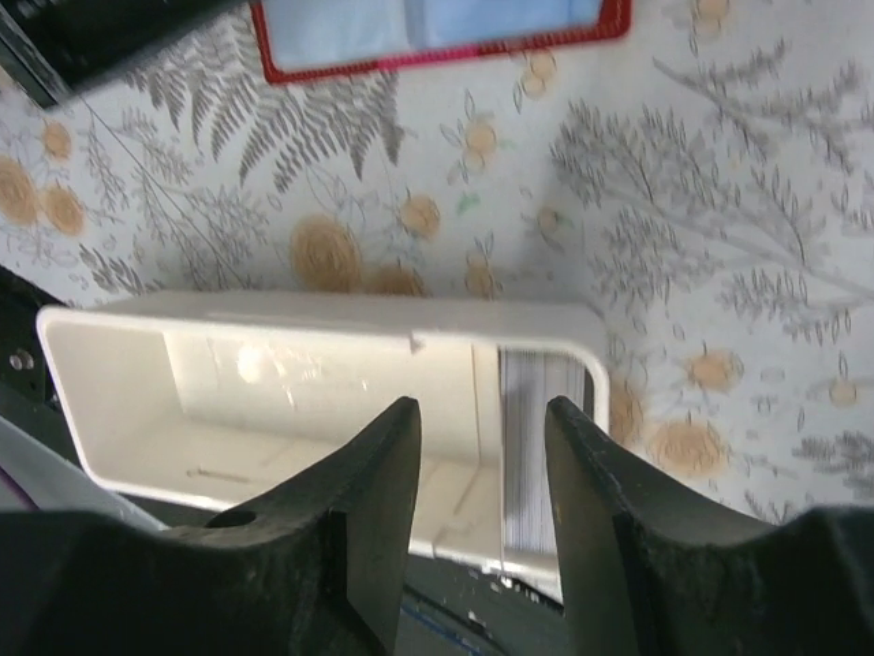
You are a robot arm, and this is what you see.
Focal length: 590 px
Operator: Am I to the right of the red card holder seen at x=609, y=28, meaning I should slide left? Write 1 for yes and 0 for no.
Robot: 0
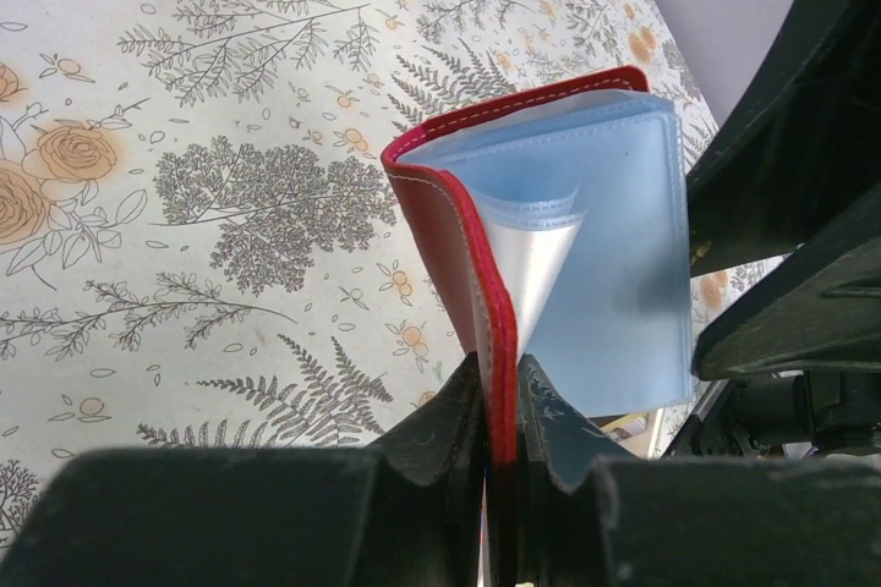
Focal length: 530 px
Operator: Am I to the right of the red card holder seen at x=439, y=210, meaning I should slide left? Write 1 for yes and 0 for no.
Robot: 1
